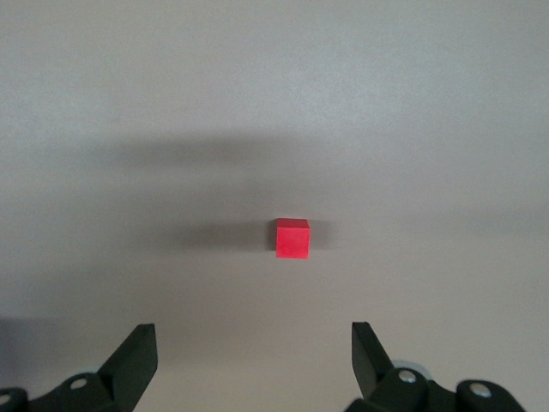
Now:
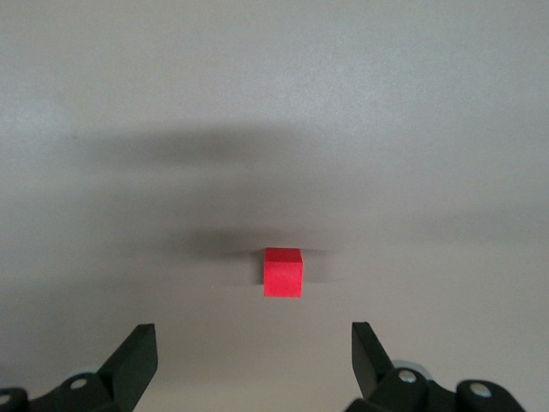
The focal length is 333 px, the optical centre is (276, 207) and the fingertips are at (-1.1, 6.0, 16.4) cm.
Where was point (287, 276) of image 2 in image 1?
[296, 240]
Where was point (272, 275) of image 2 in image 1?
[283, 239]
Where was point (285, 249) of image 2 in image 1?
[294, 219]
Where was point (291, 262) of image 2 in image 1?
[300, 228]
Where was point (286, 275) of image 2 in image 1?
[295, 239]
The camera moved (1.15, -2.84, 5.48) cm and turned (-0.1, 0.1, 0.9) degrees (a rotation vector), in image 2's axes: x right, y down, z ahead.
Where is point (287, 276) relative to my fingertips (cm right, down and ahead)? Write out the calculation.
Same point in image 1: (296, 240)
Lens distortion: small
Corrected for the turn = (296, 240) rotated by (0.1, -0.1, -0.9) degrees = (296, 239)
Shift in y = 239 - 276 = -37 px
Pixels from centre = 239 - 207 = 32 px
Depth = (focal length * move down - pixels from centre * move ahead) / shift = (333 * (-2.84) - 32 * 5.48) / (-37) = (-945.72 - 175.36) / (-37) = -1121.08 / (-37) = 30.3 cm
Right of the camera = (x - centre x) * depth / focal length = (287 - 276) * 30.3 / 333 = 1.0 cm
Down from the camera = (y - centre y) * depth / focal length = (276 - 207) * 30.3 / 333 = 6.3 cm
From the fingertips = (right, down, depth) - fingertips = (1.0, 6.3, 30.3) - (-1.1, 6.0, 16.4) = (2.1, 0.3, 13.9) cm
Between the fingers? no
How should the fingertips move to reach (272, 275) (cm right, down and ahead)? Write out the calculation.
Same point in image 1: (283, 239)
Lens distortion: small
Corrected for the turn = (283, 239) rotated by (0.1, -0.1, -0.9) degrees = (283, 238)
Shift in y = 238 - 275 = -37 px
Pixels from centre = 238 - 207 = 31 px
Depth = (focal length * move down - pixels from centre * move ahead) / shift = (333 * (-2.84) - 31 * 5.48) / (-37) = (-945.72 - 169.88) / (-37) = -1115.6 / (-37) = 30.2 cm
Right of the camera = (x - centre x) * depth / focal length = (272 - 276) * 30.2 / 333 = -0.4 cm
Down from the camera = (y - centre y) * depth / focal length = (275 - 207) * 30.2 / 333 = 6.2 cm
From the fingertips = (right, down, depth) - fingertips = (-0.4, 6.2, 30.2) - (-1.1, 6.0, 16.4) = (0.7, 0.2, 13.8) cm
Between the fingers? no
